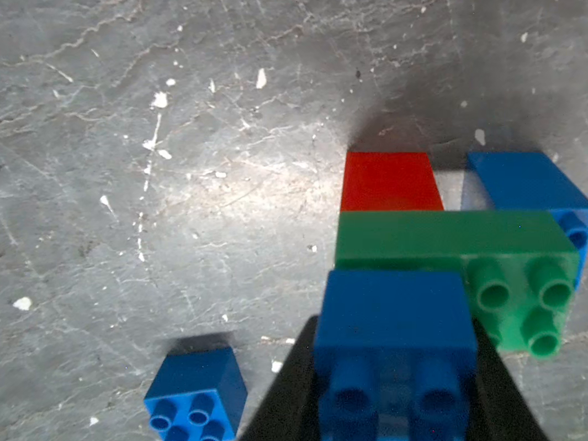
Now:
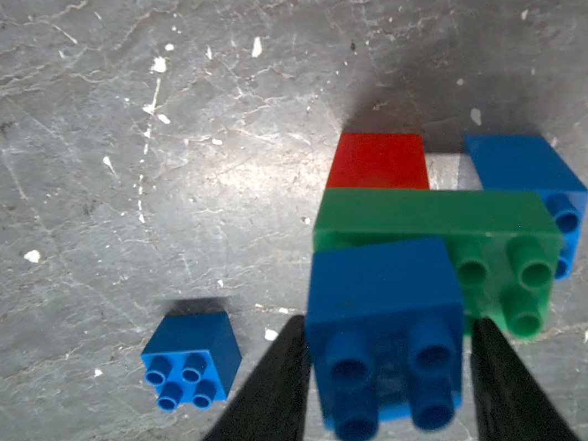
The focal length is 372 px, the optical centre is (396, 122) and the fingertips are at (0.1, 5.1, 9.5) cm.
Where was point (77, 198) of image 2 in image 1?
[72, 240]
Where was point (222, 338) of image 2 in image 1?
[228, 374]
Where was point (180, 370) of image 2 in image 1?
[186, 413]
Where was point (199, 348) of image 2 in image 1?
[206, 388]
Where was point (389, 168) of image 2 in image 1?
[400, 191]
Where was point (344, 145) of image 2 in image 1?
[353, 169]
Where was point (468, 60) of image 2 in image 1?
[471, 83]
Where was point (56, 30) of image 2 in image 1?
[50, 69]
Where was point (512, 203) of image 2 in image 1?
[527, 224]
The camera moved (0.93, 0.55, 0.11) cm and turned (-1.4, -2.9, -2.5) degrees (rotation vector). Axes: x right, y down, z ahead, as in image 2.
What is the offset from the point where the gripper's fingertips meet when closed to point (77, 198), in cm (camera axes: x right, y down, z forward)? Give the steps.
Same point in image 1: (72, 240)
Lens distortion: small
With the camera's turn undone = (72, 240) rotated by (1.4, 2.9, 2.5) degrees = (101, 212)
Shift in x = 101 − 77 = 24 px
Pixels from centre = 101 − 396 = -295 px
Depth = (focal length × move right − pixels from centre × move ahead) / shift = (372 × 0.93 − (-295) × 0.11) / 24 = (345.96 − (-32.45)) / 24 = 378.41 / 24 = 15.8 cm
Right of the camera ≈ -13.6 cm
Down from the camera ≈ 3.0 cm
Offset = (right, down, depth) − fingertips = (-13.6, 3.0, 15.8) − (0.1, 5.1, 9.5) = (-13.7, -2.1, 6.3) cm
Between the fingers? no
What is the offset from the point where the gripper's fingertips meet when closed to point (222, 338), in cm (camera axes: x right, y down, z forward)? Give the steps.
Same point in image 1: (228, 374)
Lens distortion: small
With the camera's turn undone = (228, 374) rotated by (1.4, 2.9, 2.5) degrees = (242, 349)
Shift in x = 242 − 222 = 20 px
Pixels from centre = 242 − 396 = -154 px
Depth = (focal length × move right − pixels from centre × move ahead) / shift = (372 × 0.93 − (-154) × 0.11) / 20 = (345.96 − (-16.94)) / 20 = 362.9 / 20 = 18.1 cm
Right of the camera ≈ -8.5 cm
Down from the camera ≈ 9.8 cm
Offset = (right, down, depth) − fingertips = (-8.5, 9.8, 18.1) − (0.1, 5.1, 9.5) = (-8.6, 4.7, 8.6) cm
Between the fingers? no
